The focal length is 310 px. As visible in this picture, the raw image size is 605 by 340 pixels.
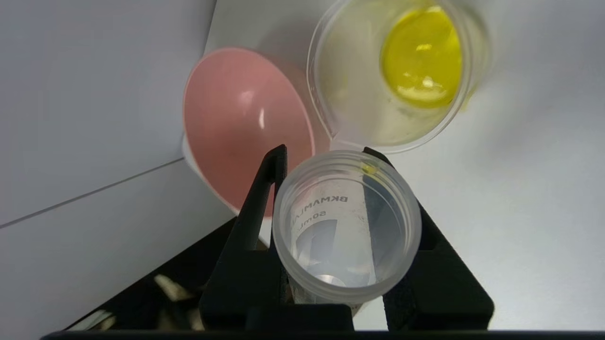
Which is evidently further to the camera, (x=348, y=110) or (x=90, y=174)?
(x=90, y=174)

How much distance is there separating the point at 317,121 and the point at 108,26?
19.1 centimetres

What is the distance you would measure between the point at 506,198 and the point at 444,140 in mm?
63

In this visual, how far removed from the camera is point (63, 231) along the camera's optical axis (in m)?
0.374

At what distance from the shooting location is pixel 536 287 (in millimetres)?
240

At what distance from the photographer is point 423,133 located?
24.7 cm

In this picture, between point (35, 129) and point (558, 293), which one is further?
point (35, 129)

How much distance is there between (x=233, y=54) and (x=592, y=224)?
0.929 feet

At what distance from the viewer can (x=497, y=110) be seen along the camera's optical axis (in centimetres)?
21.3

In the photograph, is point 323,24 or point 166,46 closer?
point 323,24

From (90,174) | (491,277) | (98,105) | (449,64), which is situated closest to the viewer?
(449,64)

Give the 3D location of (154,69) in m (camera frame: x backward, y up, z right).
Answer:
(-0.316, 0.102, -0.151)

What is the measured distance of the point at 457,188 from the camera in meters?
0.247

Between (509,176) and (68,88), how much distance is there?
0.364m

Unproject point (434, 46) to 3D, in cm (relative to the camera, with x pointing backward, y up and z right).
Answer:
(-21.8, 8.7, 9.7)

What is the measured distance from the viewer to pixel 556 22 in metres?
0.181

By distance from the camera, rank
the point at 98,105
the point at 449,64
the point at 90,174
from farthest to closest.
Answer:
1. the point at 90,174
2. the point at 98,105
3. the point at 449,64

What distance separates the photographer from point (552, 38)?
7.27 inches

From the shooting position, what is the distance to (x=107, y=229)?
44.3cm

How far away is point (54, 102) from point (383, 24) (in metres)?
0.280

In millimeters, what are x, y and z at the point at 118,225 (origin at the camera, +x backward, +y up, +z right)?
(-459, -88, -274)

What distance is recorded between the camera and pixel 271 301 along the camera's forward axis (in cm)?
6.6

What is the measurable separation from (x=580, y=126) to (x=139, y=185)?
0.474m
